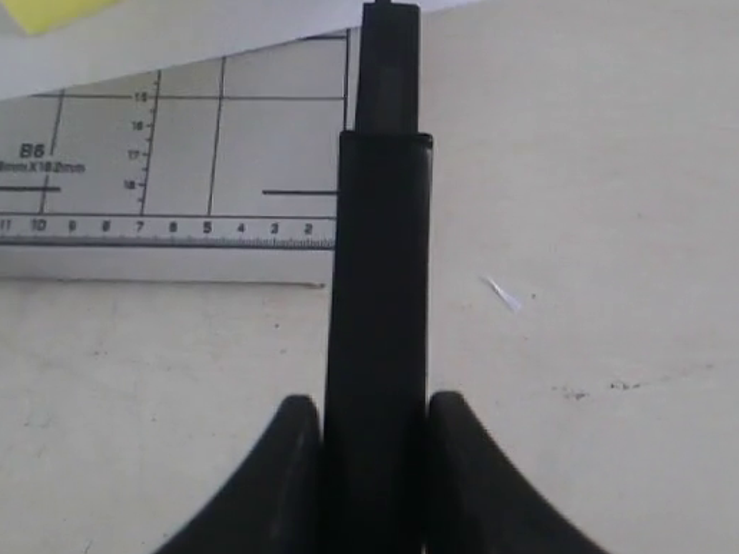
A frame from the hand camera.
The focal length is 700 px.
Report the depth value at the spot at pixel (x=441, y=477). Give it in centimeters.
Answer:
9.0 cm.
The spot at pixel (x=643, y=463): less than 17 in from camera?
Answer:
Yep.
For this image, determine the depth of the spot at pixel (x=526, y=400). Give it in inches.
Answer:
8.9 in.
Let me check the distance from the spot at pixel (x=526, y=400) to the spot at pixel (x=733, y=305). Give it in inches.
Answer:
2.9 in.
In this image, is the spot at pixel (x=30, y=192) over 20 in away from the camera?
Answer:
Nope.
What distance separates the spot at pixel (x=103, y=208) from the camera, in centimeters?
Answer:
21.2 cm.
